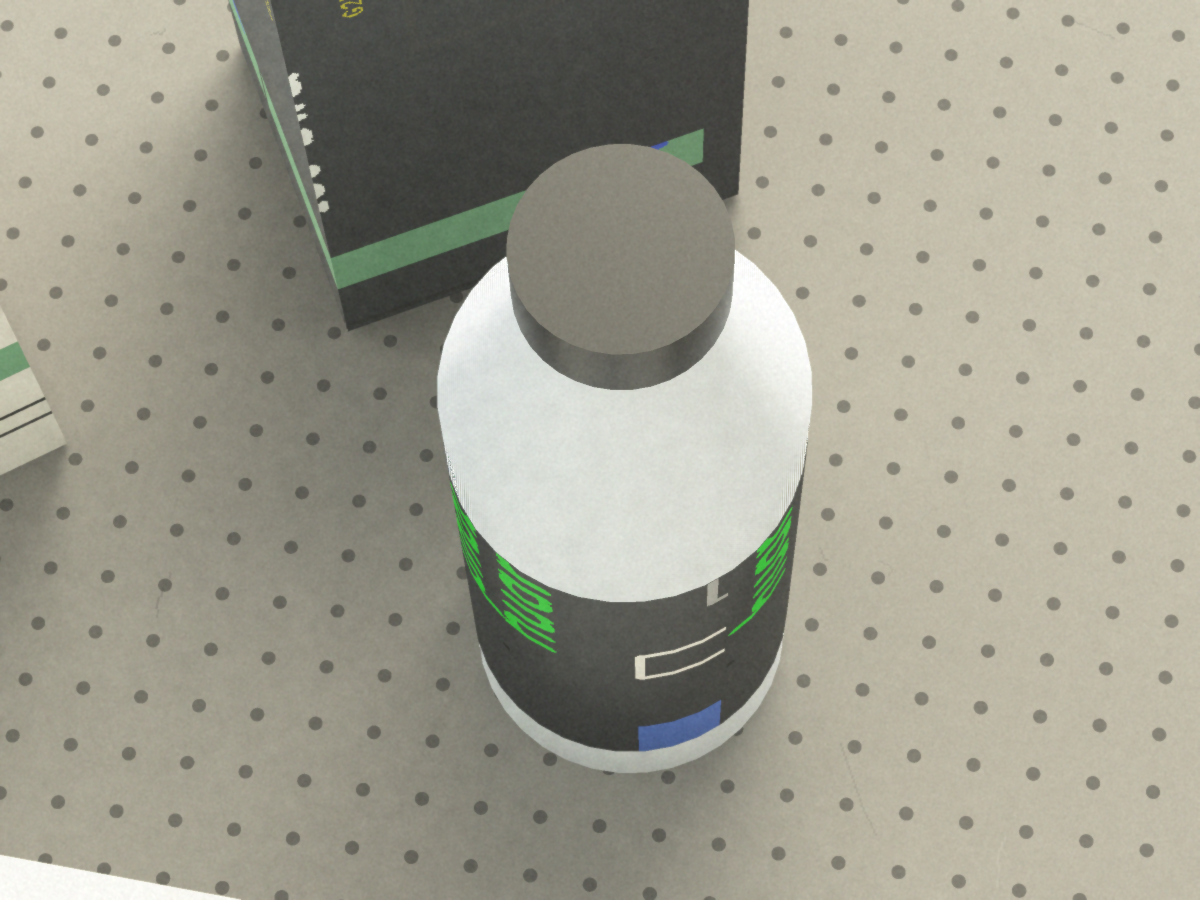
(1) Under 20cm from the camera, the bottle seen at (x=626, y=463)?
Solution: no
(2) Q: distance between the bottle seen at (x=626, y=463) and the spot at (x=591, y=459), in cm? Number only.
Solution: 0.5
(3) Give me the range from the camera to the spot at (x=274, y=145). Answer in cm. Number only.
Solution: 63.2
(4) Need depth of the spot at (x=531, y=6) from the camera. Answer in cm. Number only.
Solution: 52.7
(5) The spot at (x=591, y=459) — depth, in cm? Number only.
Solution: 46.3
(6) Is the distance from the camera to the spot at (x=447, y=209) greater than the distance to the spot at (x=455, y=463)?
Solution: yes
